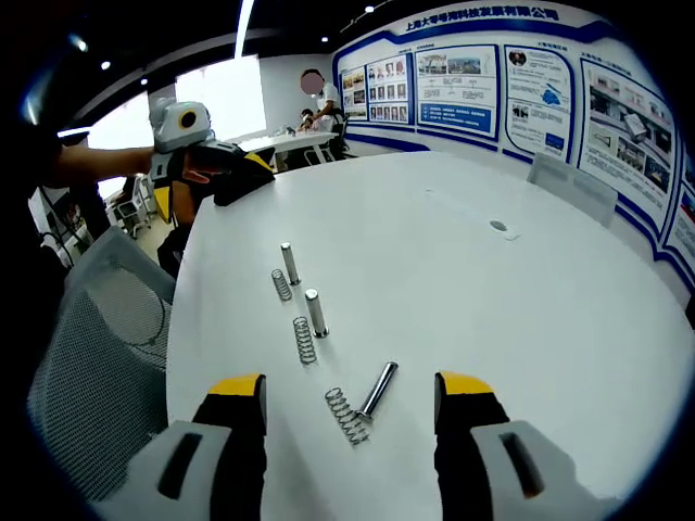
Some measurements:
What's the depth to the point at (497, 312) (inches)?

9.1

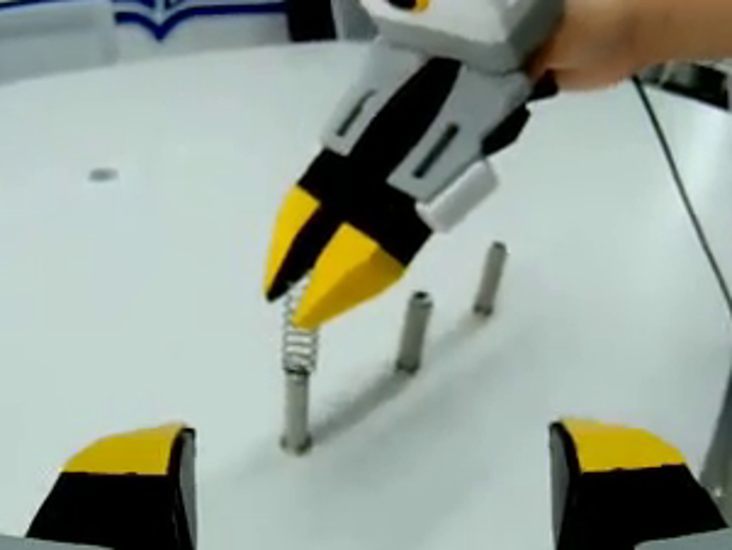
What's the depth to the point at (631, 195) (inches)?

23.8

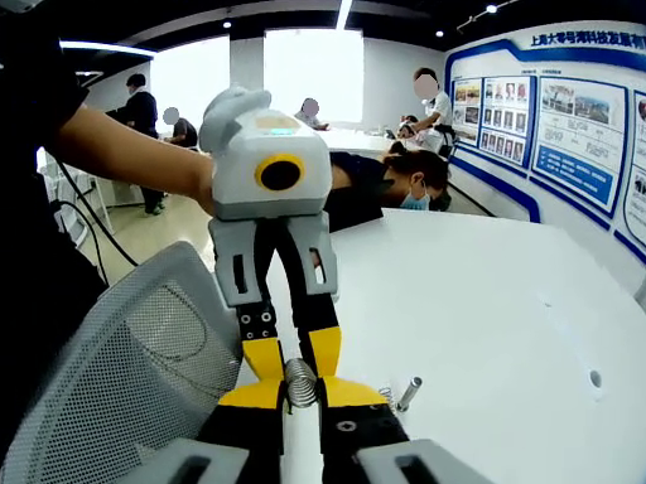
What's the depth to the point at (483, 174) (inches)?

120.6

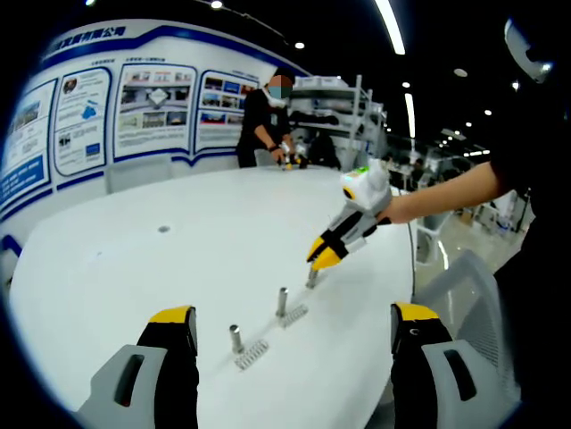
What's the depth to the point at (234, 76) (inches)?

75.4

